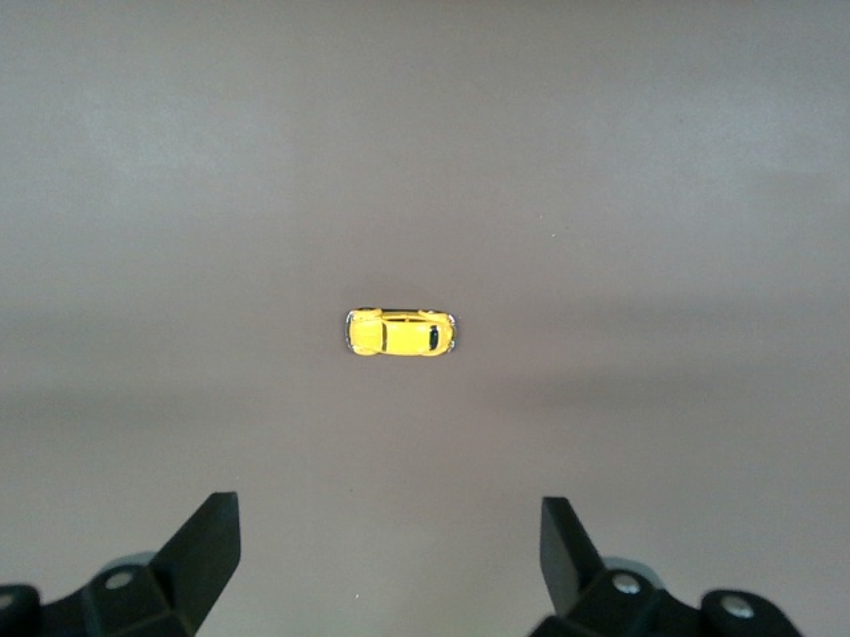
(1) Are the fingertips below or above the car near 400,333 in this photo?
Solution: below
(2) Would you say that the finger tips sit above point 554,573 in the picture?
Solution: yes
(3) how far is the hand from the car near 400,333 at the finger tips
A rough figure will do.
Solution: 35 centimeters
